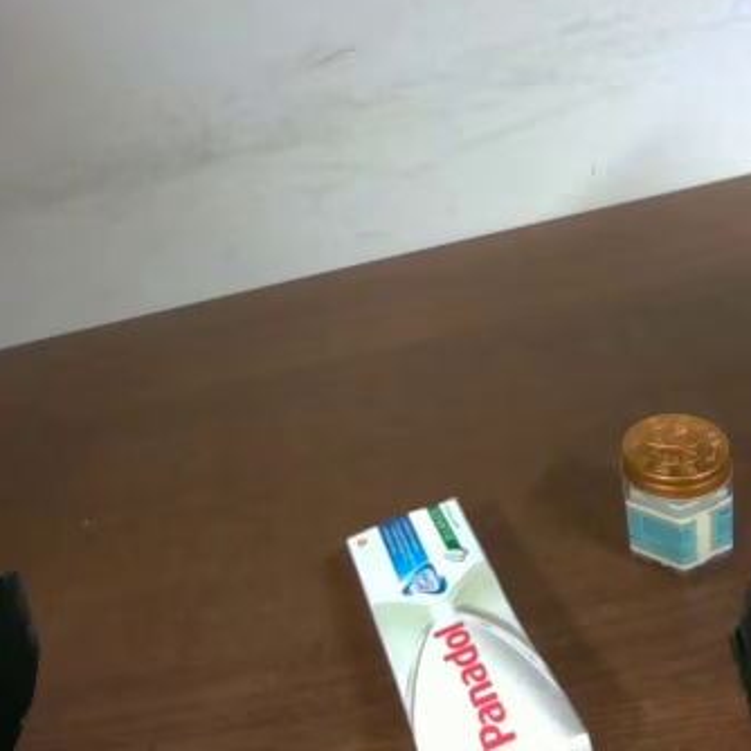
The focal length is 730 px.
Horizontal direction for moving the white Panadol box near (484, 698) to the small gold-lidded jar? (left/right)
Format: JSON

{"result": "right"}

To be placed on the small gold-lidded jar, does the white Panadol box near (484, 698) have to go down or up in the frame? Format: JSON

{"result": "up"}

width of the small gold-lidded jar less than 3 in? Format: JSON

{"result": true}

